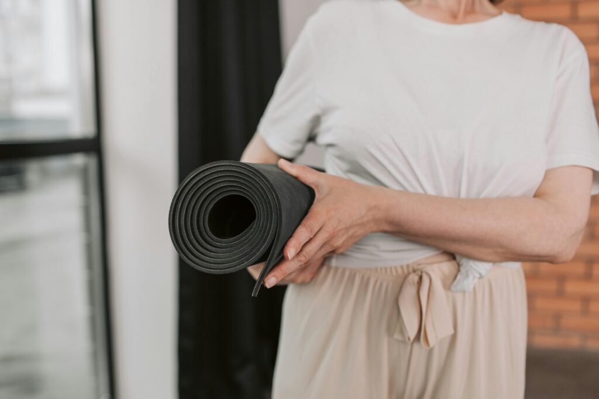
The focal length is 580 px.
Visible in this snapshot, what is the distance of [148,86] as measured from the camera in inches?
80.2

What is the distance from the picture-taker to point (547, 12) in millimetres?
3162

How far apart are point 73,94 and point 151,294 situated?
77 cm

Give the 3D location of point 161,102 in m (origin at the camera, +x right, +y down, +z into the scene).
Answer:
(-0.49, -0.35, 2.06)

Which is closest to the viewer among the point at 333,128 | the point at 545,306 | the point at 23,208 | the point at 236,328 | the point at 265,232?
the point at 265,232

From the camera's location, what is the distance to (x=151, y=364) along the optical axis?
2.21m

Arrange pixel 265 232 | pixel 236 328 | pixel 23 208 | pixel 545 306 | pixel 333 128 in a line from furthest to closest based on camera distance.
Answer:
pixel 545 306 > pixel 236 328 > pixel 23 208 > pixel 333 128 > pixel 265 232

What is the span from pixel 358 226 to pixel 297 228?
0.41 feet

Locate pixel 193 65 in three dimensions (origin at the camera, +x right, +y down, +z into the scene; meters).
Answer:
(-0.36, -0.46, 2.00)

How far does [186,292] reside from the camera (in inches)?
82.7

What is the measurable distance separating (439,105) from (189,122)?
1.21 meters

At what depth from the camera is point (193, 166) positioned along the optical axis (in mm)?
2016

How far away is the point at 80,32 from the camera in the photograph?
2027 mm

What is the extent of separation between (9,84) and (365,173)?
132cm

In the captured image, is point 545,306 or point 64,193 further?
point 545,306

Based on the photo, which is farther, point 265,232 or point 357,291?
point 357,291

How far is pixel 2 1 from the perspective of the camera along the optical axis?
67.7 inches

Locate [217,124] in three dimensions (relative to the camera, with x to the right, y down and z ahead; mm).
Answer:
(-314, -288, 2213)

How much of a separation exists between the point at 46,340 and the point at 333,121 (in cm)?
153

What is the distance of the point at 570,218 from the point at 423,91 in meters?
0.31

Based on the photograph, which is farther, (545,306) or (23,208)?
(545,306)

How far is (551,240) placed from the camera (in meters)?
0.90

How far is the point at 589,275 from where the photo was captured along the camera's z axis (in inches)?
129
